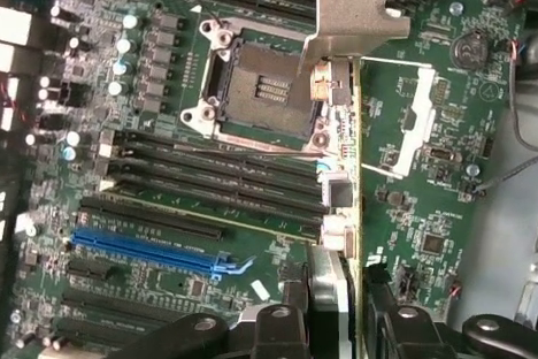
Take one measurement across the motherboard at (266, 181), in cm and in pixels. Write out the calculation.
Physical size ≈ 28.4 cm
Opposite edges: (28, 134), (471, 223)
Size in the image = √((471 - 28)² + (223 - 134)²) = 452 px
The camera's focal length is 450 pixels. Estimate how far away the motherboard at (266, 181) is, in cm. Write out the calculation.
Depth = focal length × physical size / size in the image = 450 × 28.4 / 452 = 28.3 cm
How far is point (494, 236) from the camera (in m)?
0.307
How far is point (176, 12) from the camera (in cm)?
27.6
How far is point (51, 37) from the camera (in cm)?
27.1
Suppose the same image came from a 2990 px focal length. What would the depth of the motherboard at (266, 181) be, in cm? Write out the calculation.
Depth = focal length × physical size / size in the image = 2990 × 28.4 / 452 = 187.9 cm
